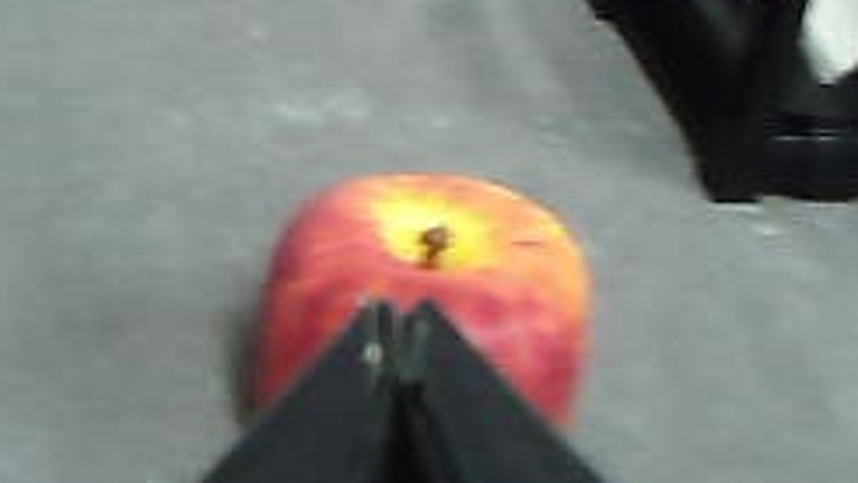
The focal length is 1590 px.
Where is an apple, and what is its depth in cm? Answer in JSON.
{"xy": [429, 274], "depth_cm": 32.6}
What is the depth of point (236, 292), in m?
0.41
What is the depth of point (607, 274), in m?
0.44
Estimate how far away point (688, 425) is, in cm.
39.7
